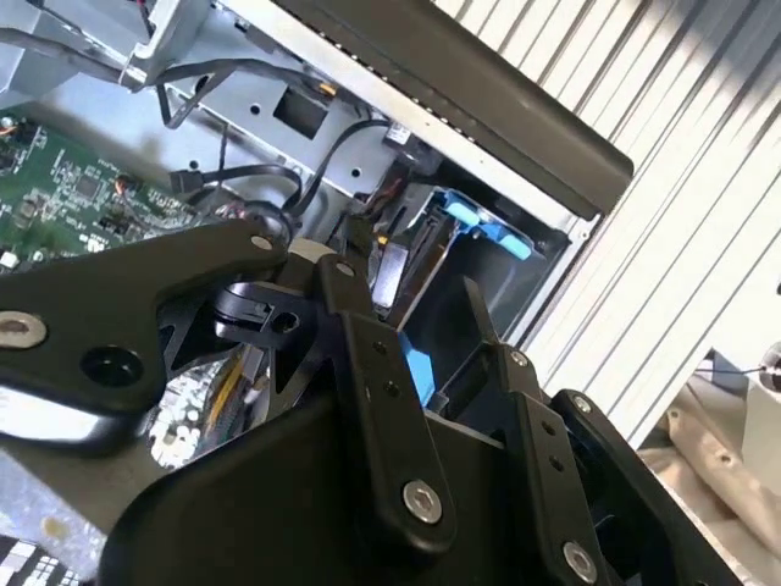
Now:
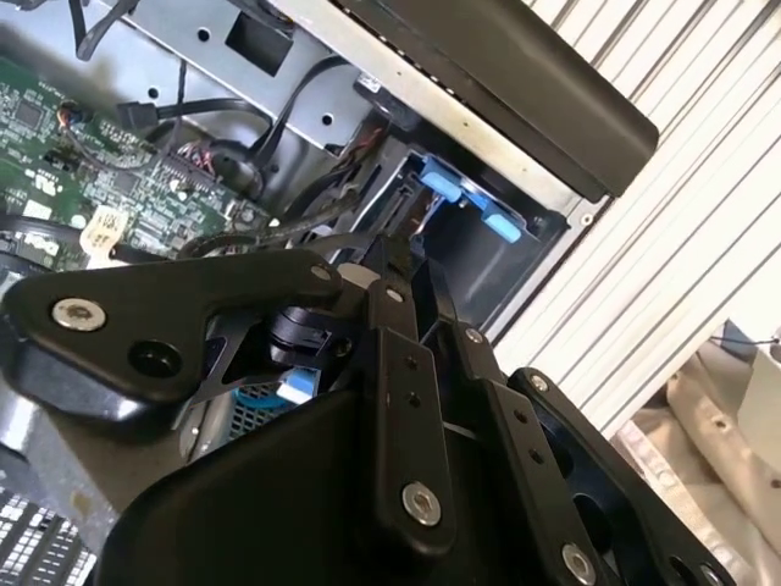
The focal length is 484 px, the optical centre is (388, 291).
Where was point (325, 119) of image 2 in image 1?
[354, 172]
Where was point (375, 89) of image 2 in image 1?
[403, 141]
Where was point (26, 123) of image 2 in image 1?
[84, 195]
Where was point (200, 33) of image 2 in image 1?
[253, 108]
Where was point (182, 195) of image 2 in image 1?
hidden
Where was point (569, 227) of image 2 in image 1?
[570, 243]
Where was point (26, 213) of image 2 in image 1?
hidden
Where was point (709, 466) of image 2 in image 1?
[721, 502]
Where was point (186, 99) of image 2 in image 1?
[225, 166]
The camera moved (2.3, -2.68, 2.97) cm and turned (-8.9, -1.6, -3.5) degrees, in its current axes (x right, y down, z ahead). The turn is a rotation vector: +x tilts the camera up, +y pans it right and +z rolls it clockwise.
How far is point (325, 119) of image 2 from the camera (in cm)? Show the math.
In image 1: (354, 172)
Lens distortion: small
Corrected for the turn = (354, 172) rotated by (8.9, 1.6, 3.5) degrees = (376, 87)
Disparity in x = 376 - 325 = 51 px
Pixels from centre = 376 - 388 = -12 px
Depth = (focal length · move right - pixels from centre · move ahead) / disparity = (484 · 2.3 - (-12) · 2.97) / 51 = (1113.2 - (-35.64)) / 51 = 1148.84 / 51 = 22.5 cm
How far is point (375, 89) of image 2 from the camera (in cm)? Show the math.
In image 1: (403, 141)
Lens distortion: small
Corrected for the turn = (403, 141) rotated by (8.9, 1.6, 3.5) degrees = (430, 55)
Disparity in x = 430 - 375 = 55 px
Pixels from centre = 430 - 388 = 42 px
Depth = (focal length · move right - pixels from centre · move ahead) / disparity = (484 · 2.3 - 42 · 2.97) / 55 = (1113.2 - 124.74) / 55 = 988.46 / 55 = 18.0 cm
